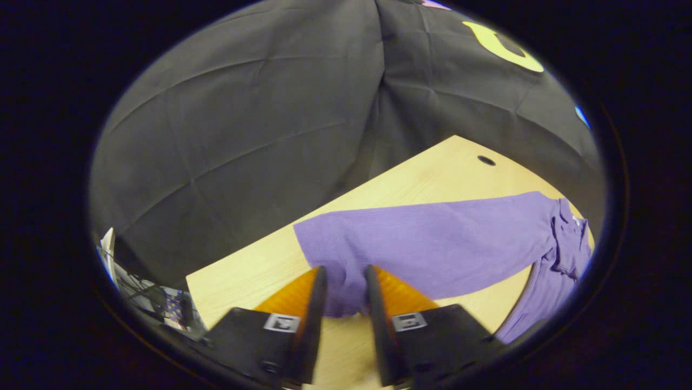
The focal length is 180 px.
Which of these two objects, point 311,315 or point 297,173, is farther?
point 297,173

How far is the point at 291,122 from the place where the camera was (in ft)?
1.843

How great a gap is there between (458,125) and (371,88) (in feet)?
1.481

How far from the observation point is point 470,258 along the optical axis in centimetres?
15.6

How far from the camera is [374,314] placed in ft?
0.249

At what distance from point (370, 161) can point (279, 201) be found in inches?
21.62

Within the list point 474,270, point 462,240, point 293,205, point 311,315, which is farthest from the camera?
point 293,205

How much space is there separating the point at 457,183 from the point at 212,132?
28.00 inches

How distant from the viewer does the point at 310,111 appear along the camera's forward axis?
0.579m

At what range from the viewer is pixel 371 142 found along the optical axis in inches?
34.09

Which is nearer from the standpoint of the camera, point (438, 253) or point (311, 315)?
point (311, 315)

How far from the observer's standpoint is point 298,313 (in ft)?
0.246

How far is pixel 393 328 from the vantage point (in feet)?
0.193

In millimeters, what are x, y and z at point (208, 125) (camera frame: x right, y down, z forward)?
(-443, -271, 376)

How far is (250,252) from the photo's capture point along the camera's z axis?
0.631 ft

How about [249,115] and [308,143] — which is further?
[308,143]

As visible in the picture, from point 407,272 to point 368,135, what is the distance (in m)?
0.817

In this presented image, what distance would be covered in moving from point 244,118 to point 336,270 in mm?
583

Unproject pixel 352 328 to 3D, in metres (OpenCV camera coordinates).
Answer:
(0.007, 0.139, 0.121)

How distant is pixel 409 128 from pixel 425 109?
0.486ft

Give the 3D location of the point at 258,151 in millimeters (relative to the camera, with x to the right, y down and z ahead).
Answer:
(-314, -198, 543)

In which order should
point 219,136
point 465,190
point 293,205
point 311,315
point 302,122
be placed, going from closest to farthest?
1. point 311,315
2. point 465,190
3. point 219,136
4. point 302,122
5. point 293,205

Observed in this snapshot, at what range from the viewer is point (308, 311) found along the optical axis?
0.254 ft
